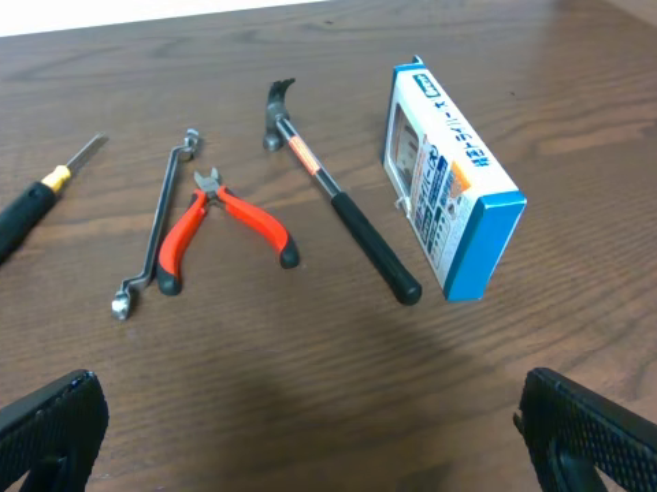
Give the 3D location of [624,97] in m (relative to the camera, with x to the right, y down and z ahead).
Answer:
(0.267, -0.134, 0.413)

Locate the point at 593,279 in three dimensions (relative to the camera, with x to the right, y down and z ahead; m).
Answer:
(0.157, 0.020, 0.271)

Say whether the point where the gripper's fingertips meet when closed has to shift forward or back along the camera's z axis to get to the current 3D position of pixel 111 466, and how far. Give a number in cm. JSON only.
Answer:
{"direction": "forward", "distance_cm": 9.5}

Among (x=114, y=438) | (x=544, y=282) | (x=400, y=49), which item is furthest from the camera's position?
(x=400, y=49)

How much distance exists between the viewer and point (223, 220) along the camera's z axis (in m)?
0.291

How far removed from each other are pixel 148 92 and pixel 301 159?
182 mm

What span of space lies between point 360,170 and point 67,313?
0.214 m

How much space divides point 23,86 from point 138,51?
11.5 cm

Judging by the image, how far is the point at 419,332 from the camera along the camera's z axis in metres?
0.242

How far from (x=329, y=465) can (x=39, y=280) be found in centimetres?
19.7

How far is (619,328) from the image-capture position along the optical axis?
0.250 meters

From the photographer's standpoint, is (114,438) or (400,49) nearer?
(114,438)

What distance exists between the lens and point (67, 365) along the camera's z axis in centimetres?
21.9

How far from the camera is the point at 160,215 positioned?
0.287m

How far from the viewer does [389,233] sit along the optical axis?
0.950 feet

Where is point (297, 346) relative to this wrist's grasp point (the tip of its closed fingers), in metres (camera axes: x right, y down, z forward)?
(-0.011, 0.018, 0.139)

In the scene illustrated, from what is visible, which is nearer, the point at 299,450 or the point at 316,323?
the point at 299,450

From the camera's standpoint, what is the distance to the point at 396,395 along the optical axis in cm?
21.8

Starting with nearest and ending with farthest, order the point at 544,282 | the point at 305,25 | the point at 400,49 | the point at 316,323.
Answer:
the point at 316,323 → the point at 544,282 → the point at 400,49 → the point at 305,25

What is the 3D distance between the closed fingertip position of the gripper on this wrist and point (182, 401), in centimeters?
13.9

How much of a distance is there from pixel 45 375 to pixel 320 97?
301 millimetres

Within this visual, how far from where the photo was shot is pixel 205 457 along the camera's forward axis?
19.5 centimetres

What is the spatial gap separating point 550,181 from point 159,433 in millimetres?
303

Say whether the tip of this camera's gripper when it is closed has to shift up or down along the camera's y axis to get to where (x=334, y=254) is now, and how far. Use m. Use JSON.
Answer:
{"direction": "up", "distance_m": 0.029}

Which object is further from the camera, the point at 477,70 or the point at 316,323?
the point at 477,70

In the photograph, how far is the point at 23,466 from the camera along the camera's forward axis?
68mm

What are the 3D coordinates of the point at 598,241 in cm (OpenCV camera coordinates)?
(17.2, -0.3, 29.2)
